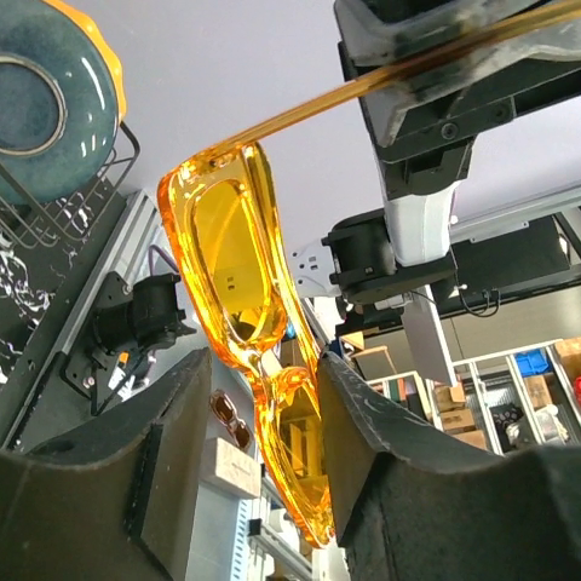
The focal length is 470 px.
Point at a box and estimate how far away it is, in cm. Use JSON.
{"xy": [458, 420], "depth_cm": 378.6}
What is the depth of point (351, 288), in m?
0.533
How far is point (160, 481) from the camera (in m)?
0.075
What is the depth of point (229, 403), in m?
0.900
